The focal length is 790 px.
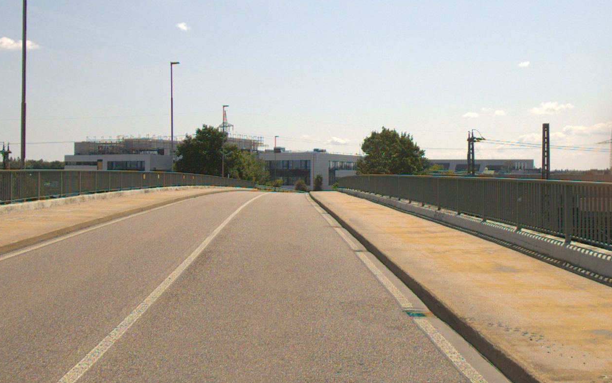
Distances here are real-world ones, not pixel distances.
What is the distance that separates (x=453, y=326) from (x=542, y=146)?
4922 cm

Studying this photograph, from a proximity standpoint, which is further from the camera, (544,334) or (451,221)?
(451,221)

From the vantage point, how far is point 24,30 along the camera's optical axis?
23.9 meters

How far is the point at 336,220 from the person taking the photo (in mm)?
22700

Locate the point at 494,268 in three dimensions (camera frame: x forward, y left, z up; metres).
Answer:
(11.03, -2.64, -1.02)

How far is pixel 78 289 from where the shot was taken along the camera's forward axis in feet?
31.9

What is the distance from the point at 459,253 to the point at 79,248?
22.2 feet

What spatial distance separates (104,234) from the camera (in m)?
17.3

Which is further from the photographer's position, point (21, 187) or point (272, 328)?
point (21, 187)

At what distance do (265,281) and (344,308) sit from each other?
2.15 metres

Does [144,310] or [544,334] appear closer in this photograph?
[544,334]

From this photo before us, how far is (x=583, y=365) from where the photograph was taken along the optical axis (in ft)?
18.5

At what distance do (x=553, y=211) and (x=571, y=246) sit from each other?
1.28m

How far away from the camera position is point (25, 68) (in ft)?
78.4

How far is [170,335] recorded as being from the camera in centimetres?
718

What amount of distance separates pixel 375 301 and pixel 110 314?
301 cm

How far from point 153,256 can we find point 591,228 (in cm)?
697

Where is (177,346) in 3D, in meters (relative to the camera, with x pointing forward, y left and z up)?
(6.82, 1.10, -1.26)

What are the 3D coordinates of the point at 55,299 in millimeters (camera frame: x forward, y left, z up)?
(9048, 2840, -1168)

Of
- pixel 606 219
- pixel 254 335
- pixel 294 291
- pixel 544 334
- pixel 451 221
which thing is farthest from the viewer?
pixel 451 221

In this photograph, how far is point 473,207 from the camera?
18185 millimetres

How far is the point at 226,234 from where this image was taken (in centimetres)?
1766

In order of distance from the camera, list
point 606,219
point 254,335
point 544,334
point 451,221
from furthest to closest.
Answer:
1. point 451,221
2. point 606,219
3. point 254,335
4. point 544,334
